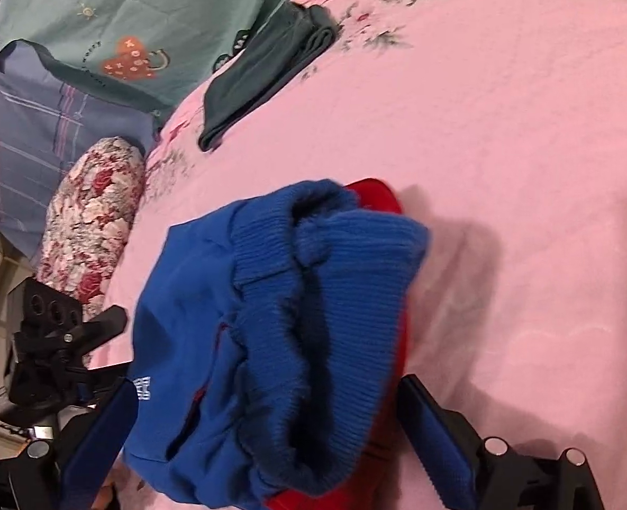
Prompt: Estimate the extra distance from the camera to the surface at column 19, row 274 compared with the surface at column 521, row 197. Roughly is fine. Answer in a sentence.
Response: That's about 162 cm.

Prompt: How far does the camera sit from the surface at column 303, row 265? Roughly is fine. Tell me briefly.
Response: 11 cm.

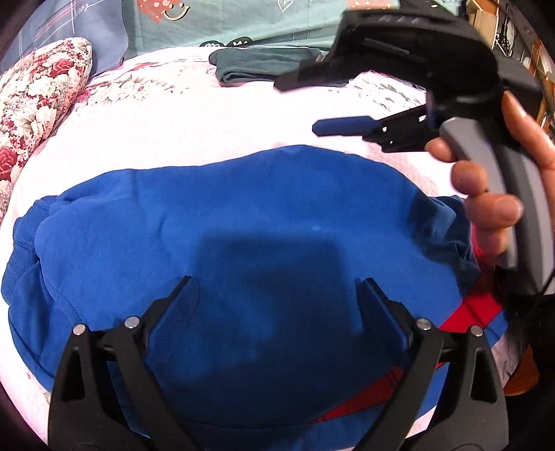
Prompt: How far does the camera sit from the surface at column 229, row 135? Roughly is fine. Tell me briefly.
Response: 22 cm.

